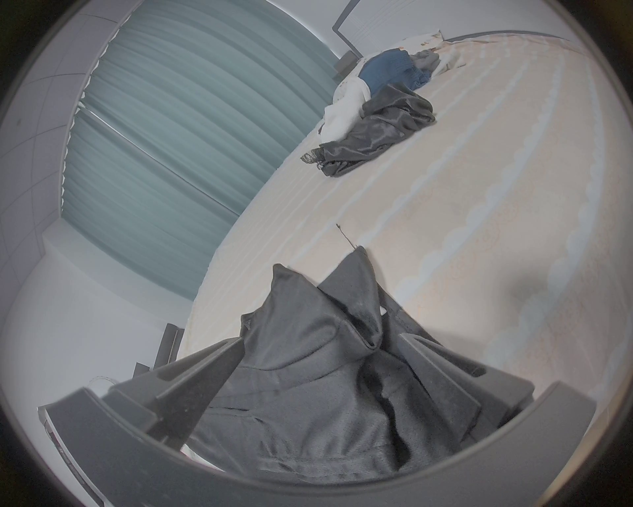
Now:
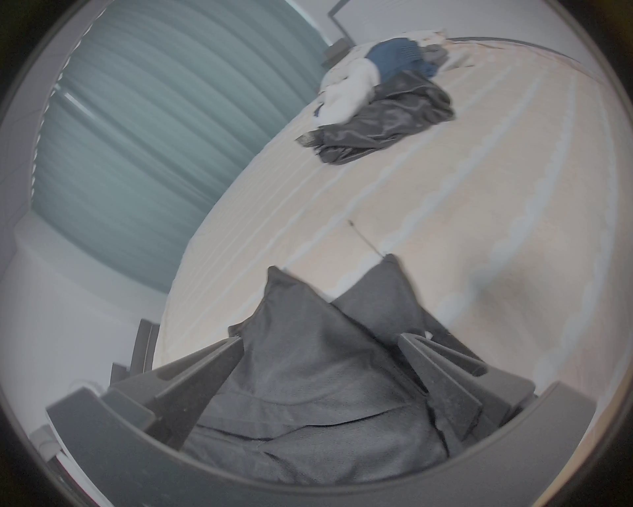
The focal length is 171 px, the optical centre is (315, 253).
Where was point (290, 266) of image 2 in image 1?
[293, 264]
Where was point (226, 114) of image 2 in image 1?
[246, 131]
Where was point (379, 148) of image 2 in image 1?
[369, 159]
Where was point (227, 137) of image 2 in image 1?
[248, 153]
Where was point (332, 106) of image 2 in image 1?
[330, 125]
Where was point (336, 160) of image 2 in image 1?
[335, 173]
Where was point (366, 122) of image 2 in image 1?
[358, 137]
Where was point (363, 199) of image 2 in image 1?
[351, 205]
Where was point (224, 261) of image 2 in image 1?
[244, 265]
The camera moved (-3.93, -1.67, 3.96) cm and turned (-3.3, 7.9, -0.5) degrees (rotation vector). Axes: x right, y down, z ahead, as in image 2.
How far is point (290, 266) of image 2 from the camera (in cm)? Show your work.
Same point in image 1: (293, 264)
Lens distortion: small
Without the rotation = (293, 264) rotated by (3.3, -7.9, 0.5) degrees = (268, 254)
Shift in x = 268 - 290 = -22 px
Pixels from centre = 268 - 315 = -47 px
Depth = (focal length * move right - pixels from centre * move ahead) / shift = (171 * (-3.93) - (-47) * 3.96) / (-22) = (-672.03 - (-186.12)) / (-22) = -485.91 / (-22) = 22.1 cm
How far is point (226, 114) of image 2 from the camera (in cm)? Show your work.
Same point in image 1: (246, 131)
Lens distortion: too large to triangulate
Depth ~ 102.3 cm
